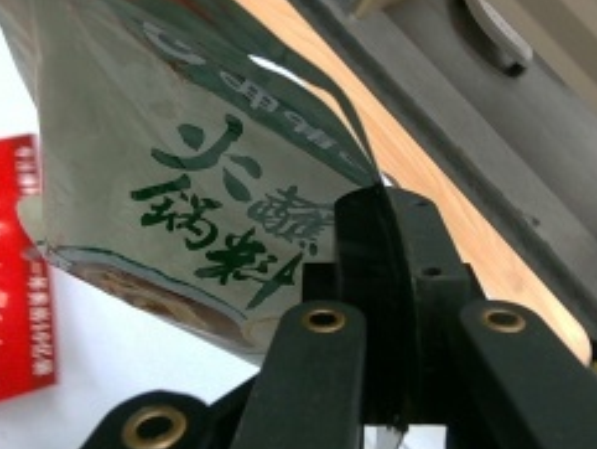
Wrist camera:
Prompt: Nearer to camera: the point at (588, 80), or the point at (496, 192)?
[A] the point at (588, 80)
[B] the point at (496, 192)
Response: [A]

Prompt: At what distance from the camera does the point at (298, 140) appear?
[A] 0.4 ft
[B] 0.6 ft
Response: [A]

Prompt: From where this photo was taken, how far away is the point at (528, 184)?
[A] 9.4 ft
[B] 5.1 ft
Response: [B]

